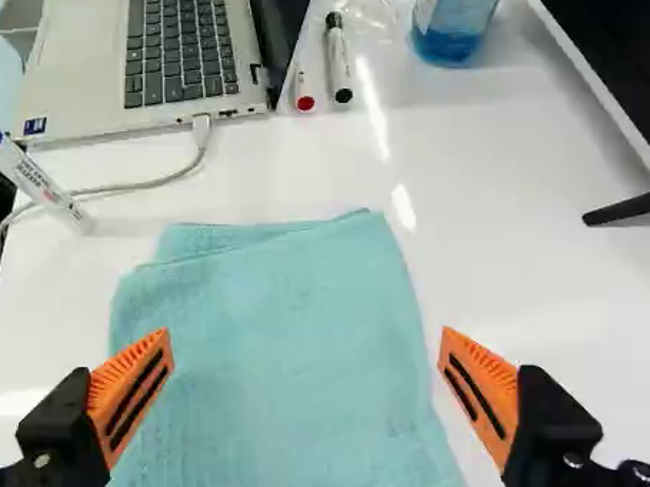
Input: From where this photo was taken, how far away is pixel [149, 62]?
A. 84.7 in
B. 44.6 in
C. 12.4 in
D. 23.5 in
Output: C.
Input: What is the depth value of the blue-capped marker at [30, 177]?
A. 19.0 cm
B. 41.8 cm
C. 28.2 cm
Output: A.
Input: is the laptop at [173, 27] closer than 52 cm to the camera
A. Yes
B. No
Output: A.
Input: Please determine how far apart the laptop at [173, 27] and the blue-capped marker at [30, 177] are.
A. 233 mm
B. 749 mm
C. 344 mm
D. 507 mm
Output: A.
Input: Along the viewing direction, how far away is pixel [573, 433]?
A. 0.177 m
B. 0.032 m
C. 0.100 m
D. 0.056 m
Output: C.
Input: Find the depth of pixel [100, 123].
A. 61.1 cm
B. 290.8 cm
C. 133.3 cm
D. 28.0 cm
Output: D.
